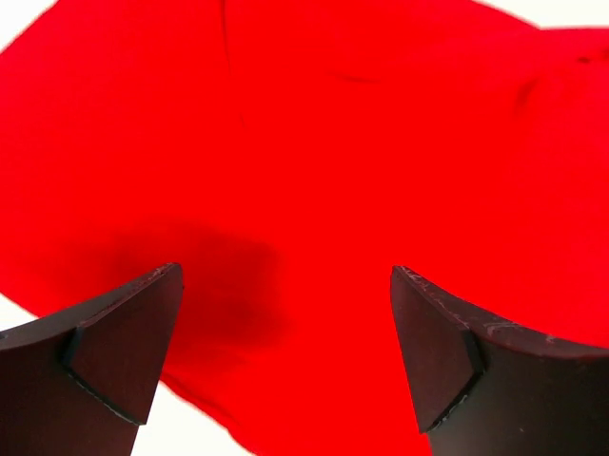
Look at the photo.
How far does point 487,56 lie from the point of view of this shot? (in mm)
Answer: 264 millimeters.
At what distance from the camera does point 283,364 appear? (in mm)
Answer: 278 millimeters.
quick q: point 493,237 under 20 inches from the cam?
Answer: Yes.
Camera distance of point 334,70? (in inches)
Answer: 9.9 inches.
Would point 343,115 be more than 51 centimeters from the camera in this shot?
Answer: No.
